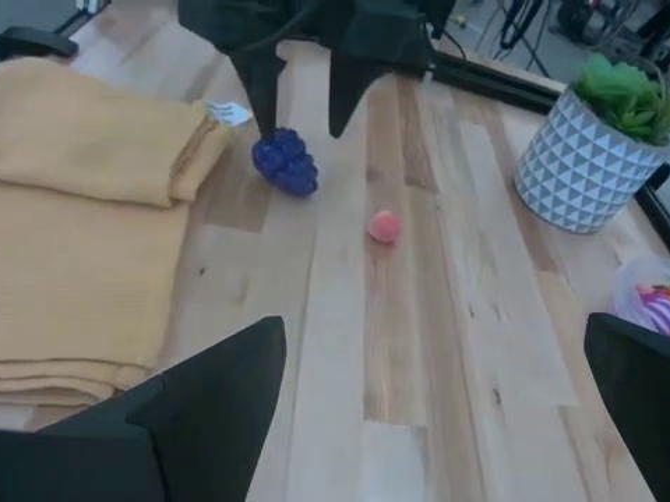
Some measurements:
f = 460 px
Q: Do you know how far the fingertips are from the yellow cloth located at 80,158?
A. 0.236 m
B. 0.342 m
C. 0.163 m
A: B.
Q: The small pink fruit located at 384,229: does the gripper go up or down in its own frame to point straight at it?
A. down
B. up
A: A.
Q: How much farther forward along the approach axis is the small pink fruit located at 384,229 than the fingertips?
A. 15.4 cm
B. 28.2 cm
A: B.
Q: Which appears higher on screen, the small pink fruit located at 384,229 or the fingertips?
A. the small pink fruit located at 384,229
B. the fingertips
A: A.
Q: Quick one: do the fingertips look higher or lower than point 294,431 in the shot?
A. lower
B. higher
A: B.
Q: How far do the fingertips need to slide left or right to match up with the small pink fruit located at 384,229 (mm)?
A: 19 mm to the left
